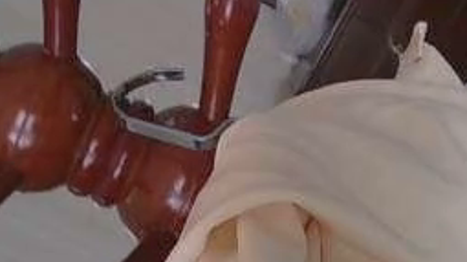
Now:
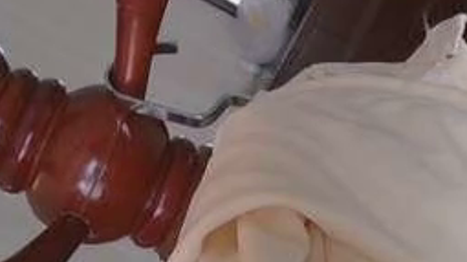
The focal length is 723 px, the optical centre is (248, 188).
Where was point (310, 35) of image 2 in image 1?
[349, 26]
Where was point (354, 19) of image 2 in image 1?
[393, 10]
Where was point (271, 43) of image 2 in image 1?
[311, 34]
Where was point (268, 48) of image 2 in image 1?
[307, 39]
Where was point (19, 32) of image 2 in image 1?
hidden
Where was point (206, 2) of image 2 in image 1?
out of view
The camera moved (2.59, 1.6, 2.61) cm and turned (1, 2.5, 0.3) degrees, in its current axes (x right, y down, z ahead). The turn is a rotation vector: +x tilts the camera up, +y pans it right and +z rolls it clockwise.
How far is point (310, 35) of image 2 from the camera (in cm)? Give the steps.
In image 1: (349, 26)
Lens distortion: small
Without the rotation = (349, 26) rotated by (-1, -2.5, -0.3) degrees = (316, 40)
Shift in x = 316 - 310 = 6 px, too small to triangulate
Estimated depth ≈ 293.7 cm
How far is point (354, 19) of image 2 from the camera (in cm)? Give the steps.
In image 1: (393, 10)
Lens distortion: small
Without the rotation = (393, 10) rotated by (-1, -2.5, -0.3) degrees = (359, 24)
Shift in x = 359 - 354 = 5 px, too small to triangulate
Estimated depth ≈ 292.4 cm
